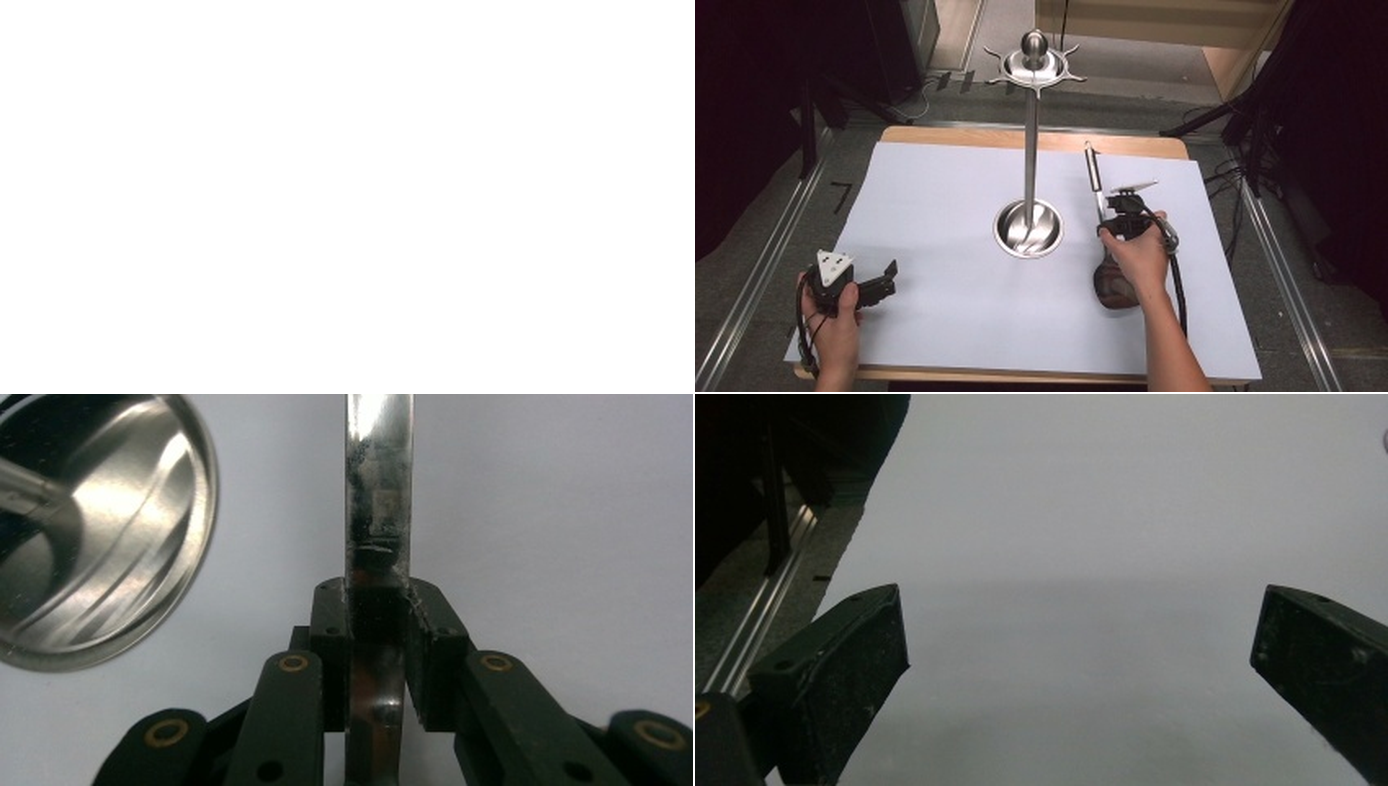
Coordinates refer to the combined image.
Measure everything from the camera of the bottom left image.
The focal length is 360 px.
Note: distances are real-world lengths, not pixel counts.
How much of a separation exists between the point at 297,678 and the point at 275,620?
76 millimetres

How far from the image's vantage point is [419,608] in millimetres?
85

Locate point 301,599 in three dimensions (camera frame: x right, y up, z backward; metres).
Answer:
(-0.017, -0.003, -0.140)

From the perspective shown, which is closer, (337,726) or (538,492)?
(337,726)

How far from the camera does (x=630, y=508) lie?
0.12m

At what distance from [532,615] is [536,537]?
0.094ft

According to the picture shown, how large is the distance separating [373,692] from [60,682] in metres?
0.15

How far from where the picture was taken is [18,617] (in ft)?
0.53

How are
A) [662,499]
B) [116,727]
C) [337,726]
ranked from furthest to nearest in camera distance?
[116,727] > [662,499] > [337,726]

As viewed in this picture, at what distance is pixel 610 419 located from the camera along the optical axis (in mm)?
128

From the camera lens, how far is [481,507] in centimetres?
13.2

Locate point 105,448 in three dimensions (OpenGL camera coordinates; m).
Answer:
(-0.110, 0.066, -0.162)

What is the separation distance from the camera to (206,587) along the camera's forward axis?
148 millimetres

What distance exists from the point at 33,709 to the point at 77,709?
23 millimetres

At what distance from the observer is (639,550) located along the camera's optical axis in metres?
0.12

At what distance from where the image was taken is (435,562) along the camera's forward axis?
0.436ft
